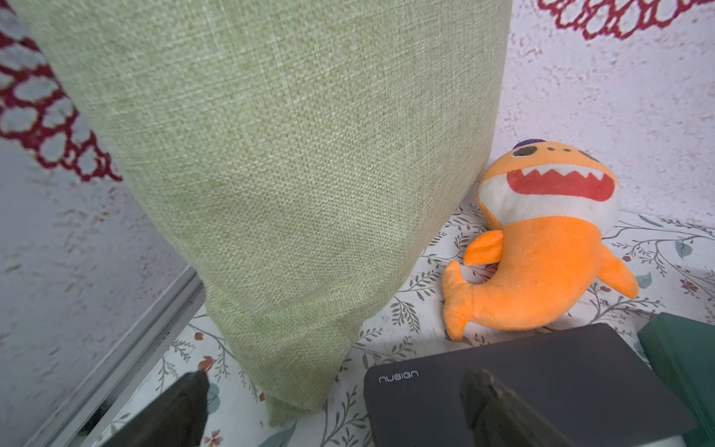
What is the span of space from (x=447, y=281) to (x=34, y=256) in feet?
1.031

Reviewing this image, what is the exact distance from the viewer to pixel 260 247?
130 millimetres

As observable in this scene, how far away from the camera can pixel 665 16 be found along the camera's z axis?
0.991 ft

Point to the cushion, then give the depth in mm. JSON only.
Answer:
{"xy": [265, 152], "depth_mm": 106}

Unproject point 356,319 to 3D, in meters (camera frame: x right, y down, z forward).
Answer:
(-0.002, 0.061, 0.189)

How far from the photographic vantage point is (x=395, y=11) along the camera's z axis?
0.111 meters

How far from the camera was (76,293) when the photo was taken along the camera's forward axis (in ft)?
0.706

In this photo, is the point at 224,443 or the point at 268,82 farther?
the point at 224,443

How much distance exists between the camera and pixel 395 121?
0.133 metres

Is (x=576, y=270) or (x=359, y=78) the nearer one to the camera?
(x=359, y=78)

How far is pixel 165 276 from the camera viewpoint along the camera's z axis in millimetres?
295

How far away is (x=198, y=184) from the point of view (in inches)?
4.24

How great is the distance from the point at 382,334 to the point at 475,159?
163 mm

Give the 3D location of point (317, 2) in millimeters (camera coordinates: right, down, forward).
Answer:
(-13, -68, 92)

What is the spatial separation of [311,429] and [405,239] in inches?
5.08

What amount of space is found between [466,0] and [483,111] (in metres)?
0.081

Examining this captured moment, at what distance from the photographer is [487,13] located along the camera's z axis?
0.176 meters
